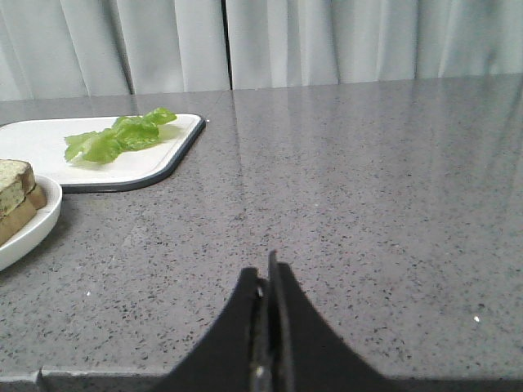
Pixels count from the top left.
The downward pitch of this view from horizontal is 27°.
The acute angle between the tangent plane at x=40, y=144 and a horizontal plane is 0°.
